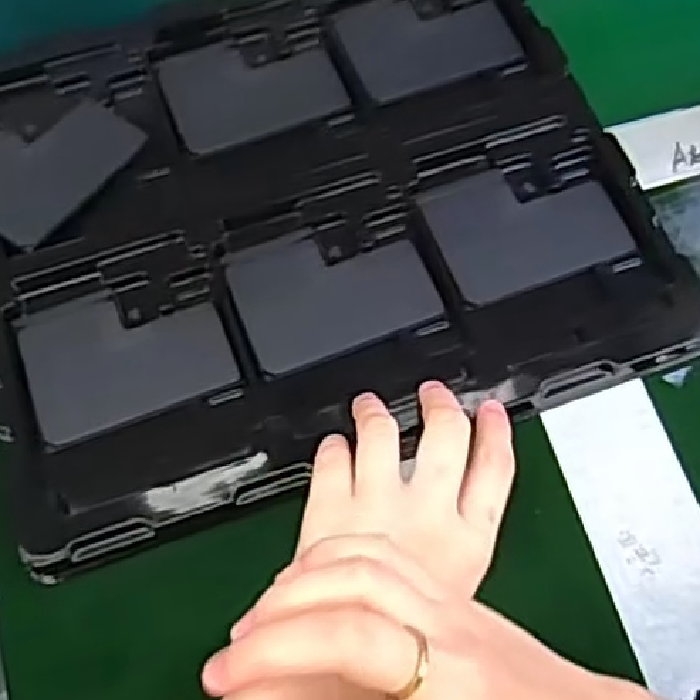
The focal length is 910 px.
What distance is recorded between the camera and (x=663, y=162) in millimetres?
480

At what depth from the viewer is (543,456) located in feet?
1.367

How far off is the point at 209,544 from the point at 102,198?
18.4cm

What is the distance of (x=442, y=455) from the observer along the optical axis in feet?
1.147

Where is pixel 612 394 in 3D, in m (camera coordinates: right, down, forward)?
(0.123, 0.020, 0.428)

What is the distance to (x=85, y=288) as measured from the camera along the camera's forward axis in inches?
17.14

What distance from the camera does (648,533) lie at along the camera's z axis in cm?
40.0

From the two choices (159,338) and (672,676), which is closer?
(672,676)

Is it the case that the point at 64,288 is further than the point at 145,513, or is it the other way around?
the point at 64,288

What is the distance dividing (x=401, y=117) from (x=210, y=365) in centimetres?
16.8

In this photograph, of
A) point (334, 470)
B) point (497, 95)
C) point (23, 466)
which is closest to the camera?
point (334, 470)

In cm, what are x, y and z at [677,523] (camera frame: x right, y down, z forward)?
(14.3, 7.6, 40.3)

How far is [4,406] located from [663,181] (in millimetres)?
346

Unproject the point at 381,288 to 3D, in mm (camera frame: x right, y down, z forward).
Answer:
(15, -29, 436)

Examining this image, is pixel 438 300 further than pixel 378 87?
No

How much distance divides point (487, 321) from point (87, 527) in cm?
20.0

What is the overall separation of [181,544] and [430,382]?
12.6cm

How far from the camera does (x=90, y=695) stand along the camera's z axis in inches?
14.86

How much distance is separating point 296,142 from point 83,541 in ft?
0.733

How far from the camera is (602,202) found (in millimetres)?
456

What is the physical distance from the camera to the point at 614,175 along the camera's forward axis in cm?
45.6

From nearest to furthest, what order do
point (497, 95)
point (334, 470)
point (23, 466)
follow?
1. point (334, 470)
2. point (23, 466)
3. point (497, 95)

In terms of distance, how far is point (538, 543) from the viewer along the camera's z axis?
40.4 centimetres
